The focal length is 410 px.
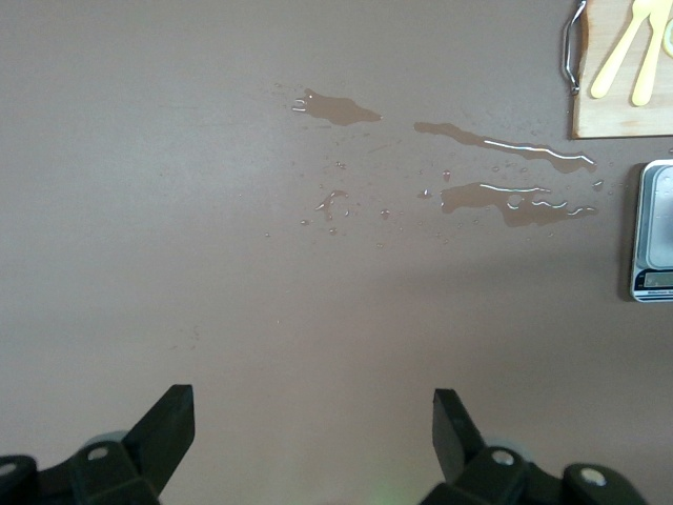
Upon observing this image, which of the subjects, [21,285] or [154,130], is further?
[21,285]

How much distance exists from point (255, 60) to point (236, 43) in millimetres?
33

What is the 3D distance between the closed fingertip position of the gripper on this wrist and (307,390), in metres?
0.503

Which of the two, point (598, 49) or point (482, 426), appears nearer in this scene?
point (598, 49)

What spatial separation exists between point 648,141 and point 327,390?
0.592m

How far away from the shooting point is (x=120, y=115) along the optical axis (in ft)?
1.853

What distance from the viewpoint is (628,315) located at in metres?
0.617

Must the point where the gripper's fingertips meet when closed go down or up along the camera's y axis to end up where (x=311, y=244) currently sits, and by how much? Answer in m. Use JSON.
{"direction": "up", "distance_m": 0.080}

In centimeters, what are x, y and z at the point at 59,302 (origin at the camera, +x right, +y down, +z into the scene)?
(-42.8, 6.9, 61.6)

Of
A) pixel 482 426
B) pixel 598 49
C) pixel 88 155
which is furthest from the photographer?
pixel 482 426

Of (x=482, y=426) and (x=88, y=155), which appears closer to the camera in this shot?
(x=88, y=155)

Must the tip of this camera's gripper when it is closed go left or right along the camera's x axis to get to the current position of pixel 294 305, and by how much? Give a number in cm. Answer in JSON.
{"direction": "left", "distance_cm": 5.7}

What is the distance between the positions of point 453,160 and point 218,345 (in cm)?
44.7

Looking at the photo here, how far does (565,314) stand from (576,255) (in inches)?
3.61

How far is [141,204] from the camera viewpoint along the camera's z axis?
0.588m

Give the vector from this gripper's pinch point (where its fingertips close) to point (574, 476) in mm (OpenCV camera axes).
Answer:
(67, -9, -66)

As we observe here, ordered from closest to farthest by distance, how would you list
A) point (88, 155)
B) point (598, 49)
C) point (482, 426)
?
1. point (598, 49)
2. point (88, 155)
3. point (482, 426)

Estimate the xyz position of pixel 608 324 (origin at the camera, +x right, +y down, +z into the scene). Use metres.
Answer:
(0.412, 0.104, 0.620)

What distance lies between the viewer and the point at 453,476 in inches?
5.16

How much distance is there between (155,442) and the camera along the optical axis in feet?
0.396

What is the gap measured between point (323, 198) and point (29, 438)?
0.618 metres

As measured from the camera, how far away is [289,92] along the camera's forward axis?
1.833ft

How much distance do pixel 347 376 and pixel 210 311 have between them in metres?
0.233

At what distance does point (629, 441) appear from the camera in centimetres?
65.7

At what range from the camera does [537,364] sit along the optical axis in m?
0.633

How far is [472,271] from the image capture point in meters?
0.606

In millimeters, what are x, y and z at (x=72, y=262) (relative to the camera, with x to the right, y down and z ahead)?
(-401, 8, 605)
